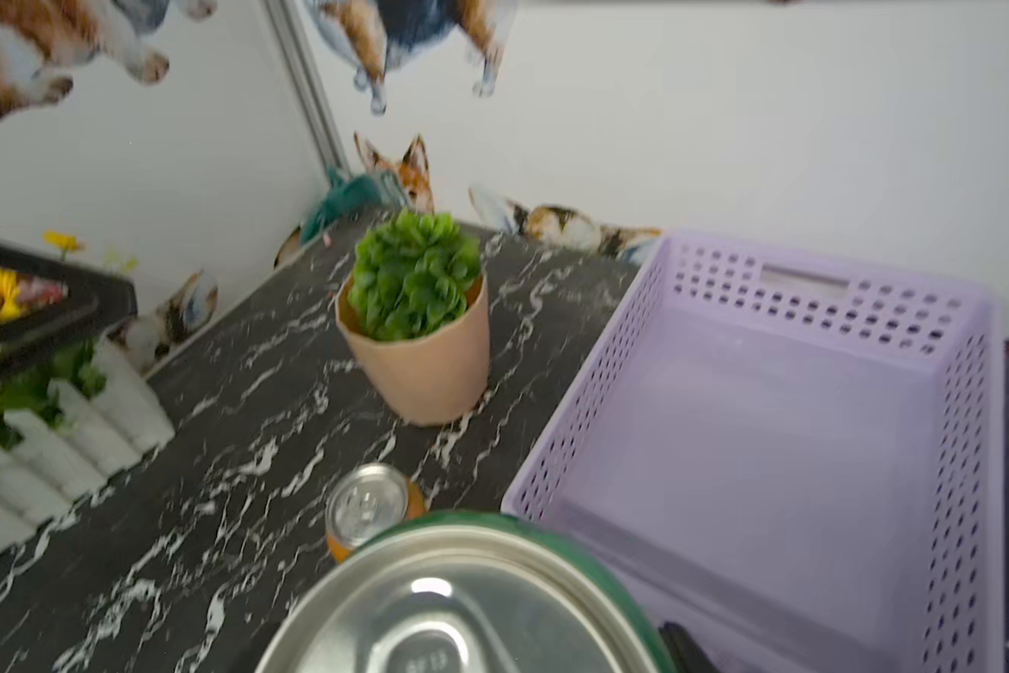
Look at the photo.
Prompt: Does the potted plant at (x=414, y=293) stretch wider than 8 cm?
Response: yep

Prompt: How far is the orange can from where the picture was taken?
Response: That's 33 cm.

